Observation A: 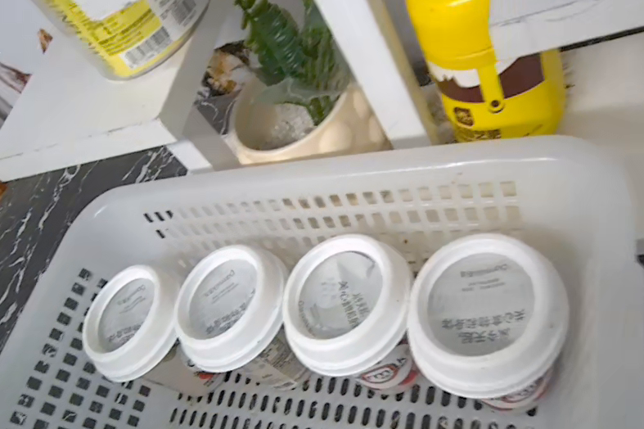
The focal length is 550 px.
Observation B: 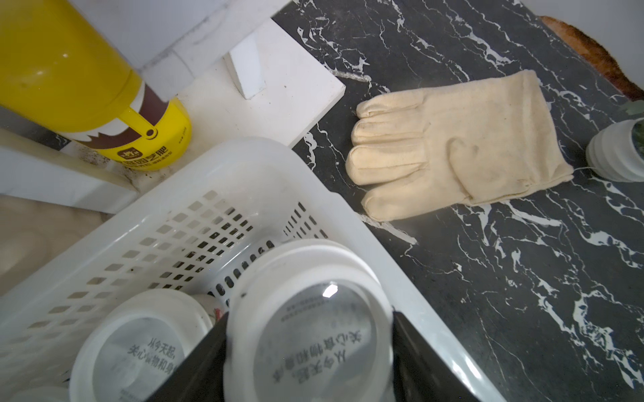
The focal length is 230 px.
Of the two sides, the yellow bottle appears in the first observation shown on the right.
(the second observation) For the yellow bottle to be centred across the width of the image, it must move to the right.
